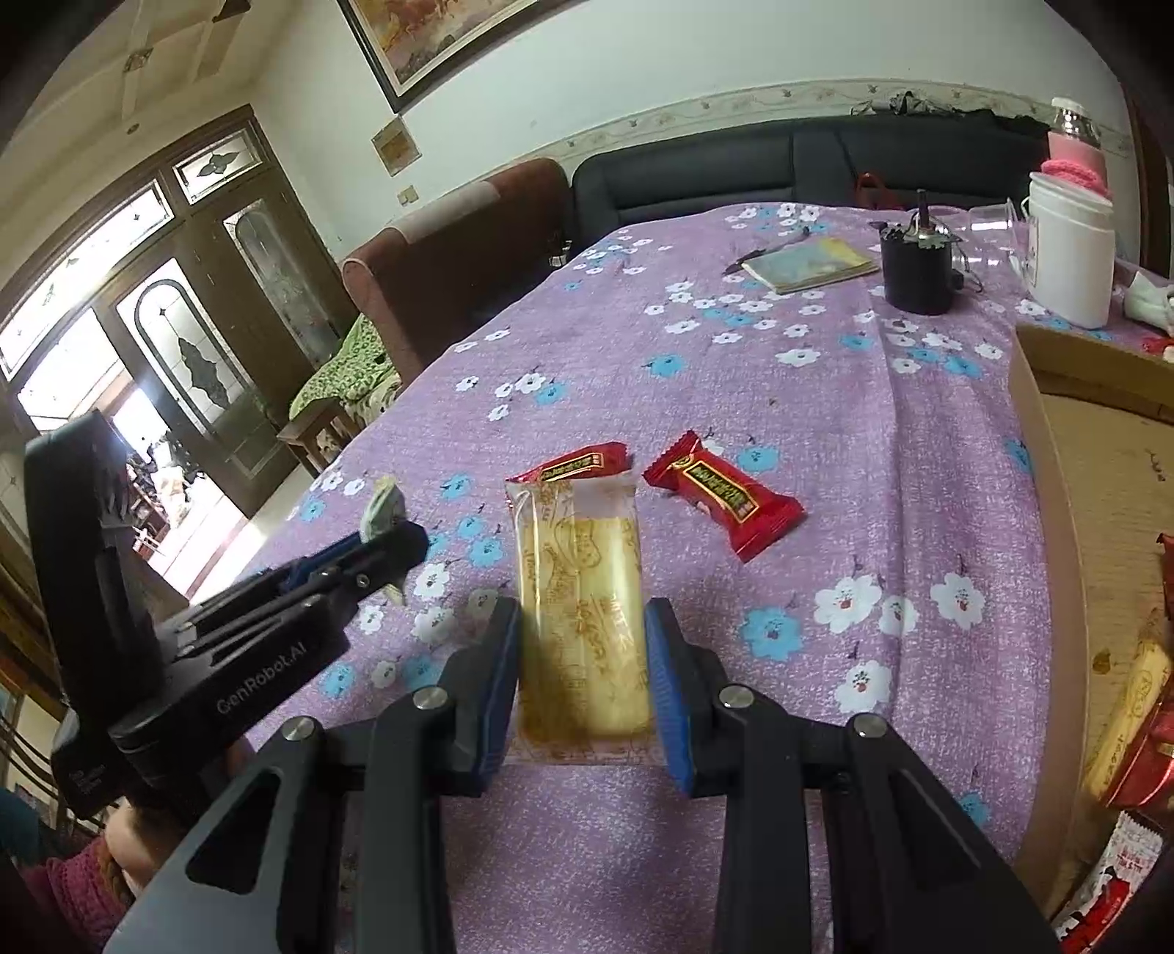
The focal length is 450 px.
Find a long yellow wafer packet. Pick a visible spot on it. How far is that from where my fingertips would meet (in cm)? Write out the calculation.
Where the fingertips would meet: at (586, 617), depth ≈ 12.9 cm
Long yellow wafer packet: at (580, 616), depth ≈ 11.8 cm
Ahead = object depth − fingertip depth = 11.8 − 12.9 = -1.1 cm
Right of the fingertips ≈ -0.2 cm
Down from the fingertips ≈ -0.3 cm
Total distance = √(ahead² + right² + down²) = √((-1.1)² + (-0.2)² + (-0.3)²) = 1.2 cm
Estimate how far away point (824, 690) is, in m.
0.12
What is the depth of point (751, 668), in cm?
14.2
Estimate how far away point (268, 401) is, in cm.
246.2
